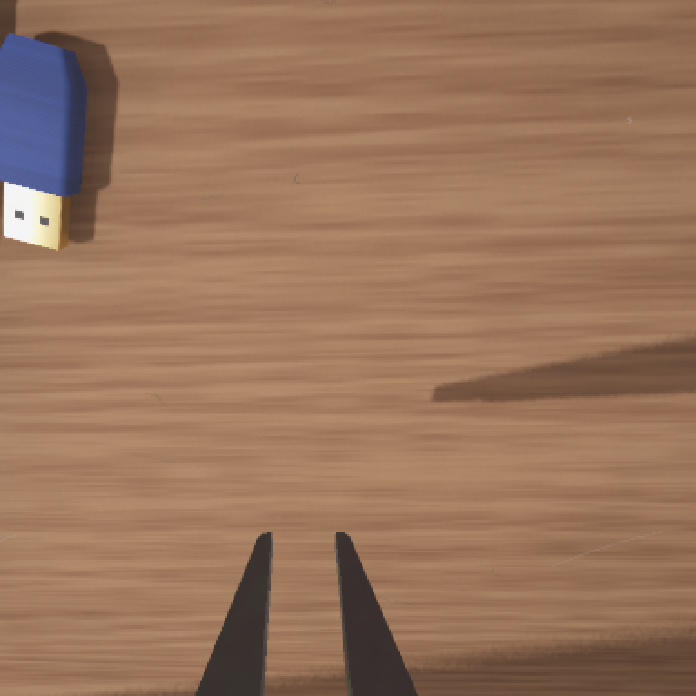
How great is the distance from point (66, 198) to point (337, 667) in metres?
0.173

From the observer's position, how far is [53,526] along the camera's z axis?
0.457ft

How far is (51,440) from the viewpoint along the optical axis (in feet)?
0.416

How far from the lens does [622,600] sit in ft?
0.542

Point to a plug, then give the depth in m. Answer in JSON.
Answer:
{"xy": [39, 139], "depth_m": 0.089}

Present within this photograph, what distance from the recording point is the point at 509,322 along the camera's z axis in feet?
0.399

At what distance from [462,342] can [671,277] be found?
48 mm

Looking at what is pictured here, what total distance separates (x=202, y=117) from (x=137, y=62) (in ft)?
0.051

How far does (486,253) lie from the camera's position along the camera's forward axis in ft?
0.374

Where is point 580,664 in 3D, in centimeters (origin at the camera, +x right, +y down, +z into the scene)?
(7.9, 11.0, 17.8)

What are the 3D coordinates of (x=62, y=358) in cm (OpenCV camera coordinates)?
(-7.2, 0.3, 11.7)

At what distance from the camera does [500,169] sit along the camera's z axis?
0.107 meters

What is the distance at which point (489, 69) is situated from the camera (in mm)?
99

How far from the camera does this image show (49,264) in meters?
0.107
